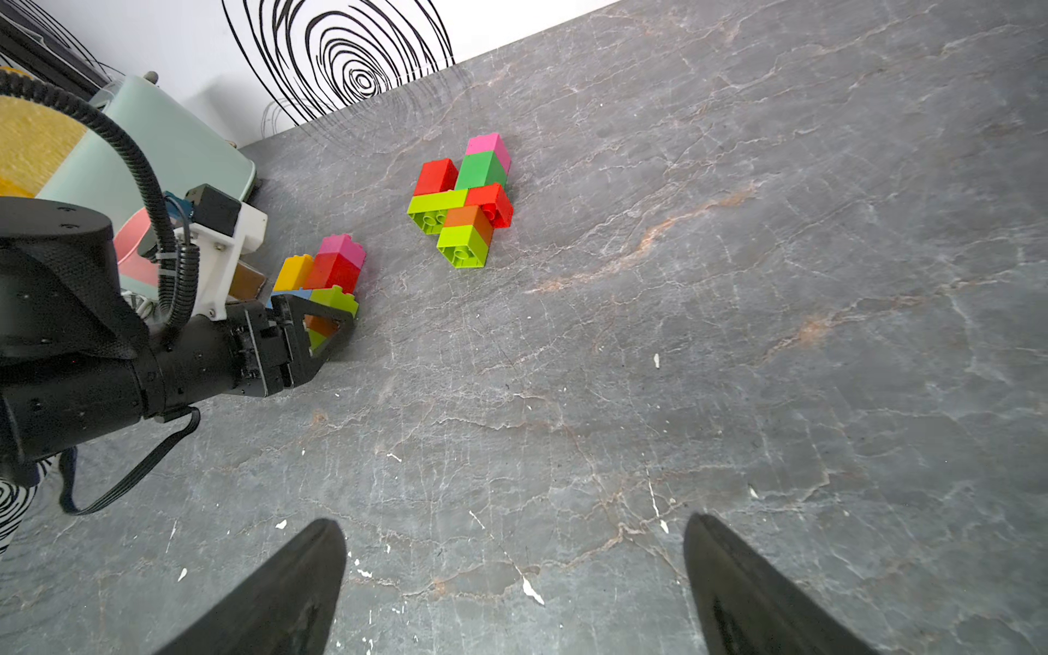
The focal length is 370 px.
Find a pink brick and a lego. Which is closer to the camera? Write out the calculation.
Pink brick: at (482, 144), depth: about 34.2 cm
Lego: at (489, 196), depth: about 31.1 cm
Compare the depths: 31.1 < 34.2
Closer: lego
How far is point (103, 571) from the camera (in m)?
0.369
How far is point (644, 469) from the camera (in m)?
0.216
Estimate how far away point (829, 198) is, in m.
0.234
